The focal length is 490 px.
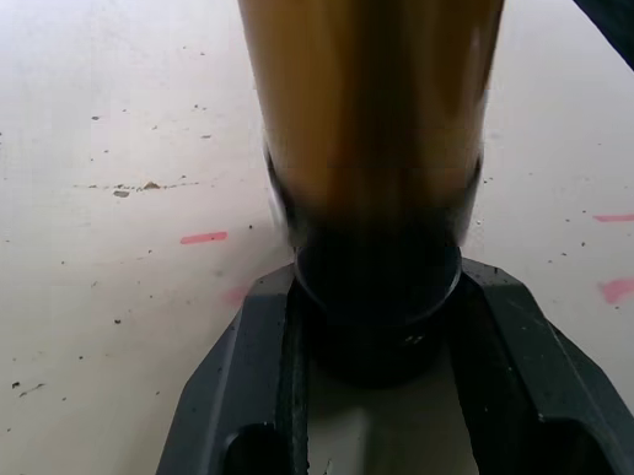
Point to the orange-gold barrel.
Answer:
(370, 66)

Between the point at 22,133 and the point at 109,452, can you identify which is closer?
the point at 109,452

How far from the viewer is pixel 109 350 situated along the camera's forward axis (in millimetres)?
101

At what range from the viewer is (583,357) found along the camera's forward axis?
2.55 inches

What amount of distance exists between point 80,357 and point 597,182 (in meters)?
0.13

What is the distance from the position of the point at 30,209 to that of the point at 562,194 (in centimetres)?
14.2

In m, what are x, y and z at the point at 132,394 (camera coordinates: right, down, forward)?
(-0.036, 0.030, 0.094)

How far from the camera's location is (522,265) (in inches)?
4.32

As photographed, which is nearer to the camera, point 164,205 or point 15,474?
point 15,474

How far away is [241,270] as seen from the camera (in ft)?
0.37

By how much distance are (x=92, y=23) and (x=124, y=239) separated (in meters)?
0.13

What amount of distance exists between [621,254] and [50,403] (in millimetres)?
127

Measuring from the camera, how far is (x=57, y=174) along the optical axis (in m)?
0.14

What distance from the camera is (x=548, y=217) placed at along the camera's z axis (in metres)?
0.12

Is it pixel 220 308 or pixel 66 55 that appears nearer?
pixel 220 308

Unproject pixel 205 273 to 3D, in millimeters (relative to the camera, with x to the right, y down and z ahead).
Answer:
(-26, 8, 112)

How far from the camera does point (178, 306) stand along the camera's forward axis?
0.11 m

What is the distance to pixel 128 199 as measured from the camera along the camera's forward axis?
13.0 centimetres
